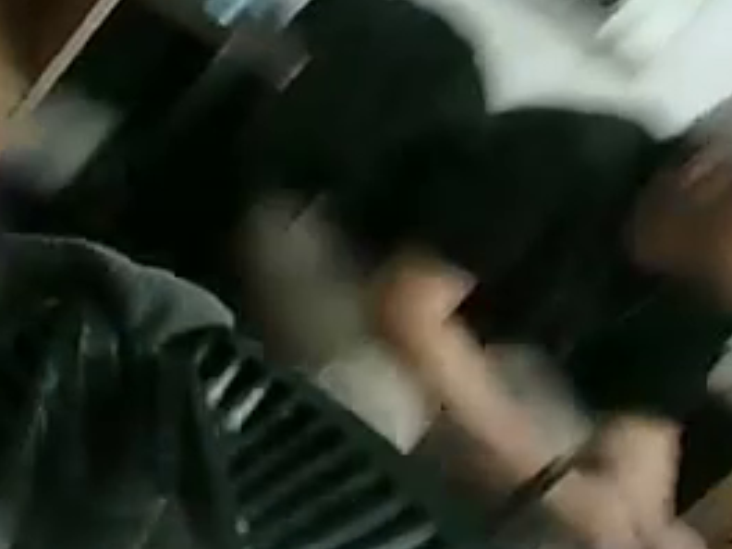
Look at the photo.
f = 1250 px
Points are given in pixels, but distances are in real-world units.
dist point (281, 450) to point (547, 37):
2.6 m
